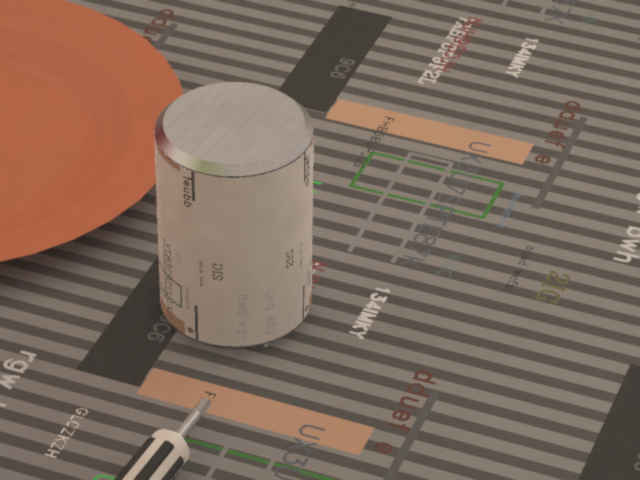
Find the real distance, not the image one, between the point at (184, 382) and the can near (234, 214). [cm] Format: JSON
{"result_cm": 9.0}
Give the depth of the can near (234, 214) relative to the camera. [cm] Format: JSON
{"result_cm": 113.9}
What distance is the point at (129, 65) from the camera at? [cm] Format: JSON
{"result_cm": 135.9}
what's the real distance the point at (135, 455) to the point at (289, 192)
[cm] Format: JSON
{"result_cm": 14.2}
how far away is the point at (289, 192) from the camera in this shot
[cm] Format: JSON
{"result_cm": 114.4}
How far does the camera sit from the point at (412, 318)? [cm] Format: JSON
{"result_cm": 121.3}
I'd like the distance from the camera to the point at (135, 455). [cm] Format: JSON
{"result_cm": 110.6}
